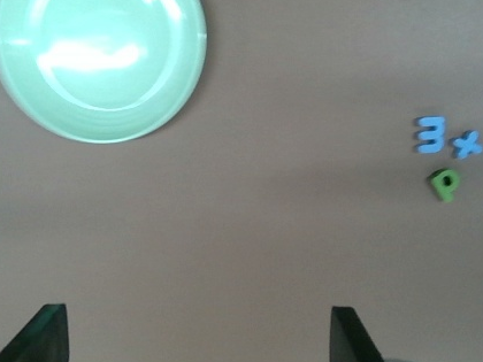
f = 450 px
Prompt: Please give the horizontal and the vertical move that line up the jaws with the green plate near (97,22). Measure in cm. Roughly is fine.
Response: 12 left, then 17 up

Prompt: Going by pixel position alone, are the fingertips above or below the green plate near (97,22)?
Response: below

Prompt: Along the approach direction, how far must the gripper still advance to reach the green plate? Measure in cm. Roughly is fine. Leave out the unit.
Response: 29

